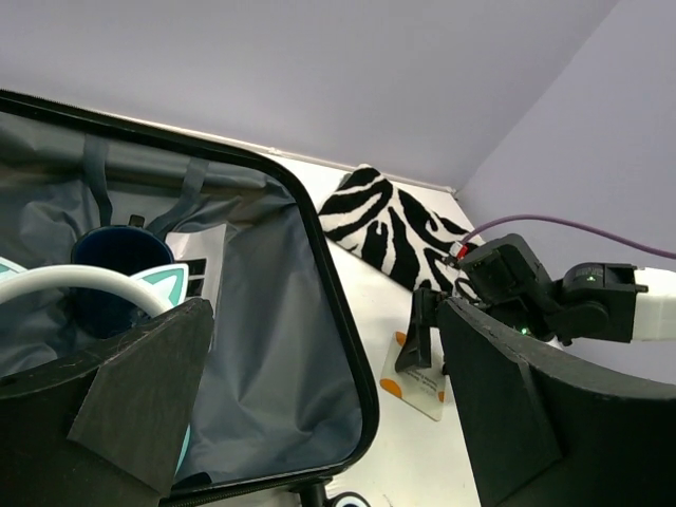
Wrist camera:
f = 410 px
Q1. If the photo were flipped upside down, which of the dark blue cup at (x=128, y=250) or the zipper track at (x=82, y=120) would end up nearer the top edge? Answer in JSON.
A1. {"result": "the dark blue cup"}

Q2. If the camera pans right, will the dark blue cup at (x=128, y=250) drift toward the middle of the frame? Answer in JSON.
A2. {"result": "no"}

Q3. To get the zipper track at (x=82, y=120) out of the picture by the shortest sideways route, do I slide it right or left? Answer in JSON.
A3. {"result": "left"}

